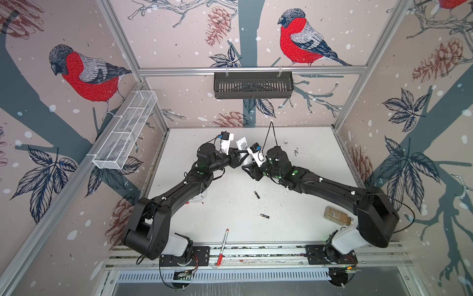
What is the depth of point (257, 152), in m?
0.701
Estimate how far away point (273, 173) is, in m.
0.685
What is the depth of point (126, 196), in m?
0.884
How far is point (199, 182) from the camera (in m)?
0.609
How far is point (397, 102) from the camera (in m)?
0.760
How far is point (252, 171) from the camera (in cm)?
73.2
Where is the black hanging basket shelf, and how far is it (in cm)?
(228, 84), 97.8 cm
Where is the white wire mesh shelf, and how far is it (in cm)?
(135, 115), 88.8 cm
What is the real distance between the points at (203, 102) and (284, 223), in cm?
83.8
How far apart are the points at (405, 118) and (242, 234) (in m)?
0.836
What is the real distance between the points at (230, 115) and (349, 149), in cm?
80.2
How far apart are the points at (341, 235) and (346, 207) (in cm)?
17.1
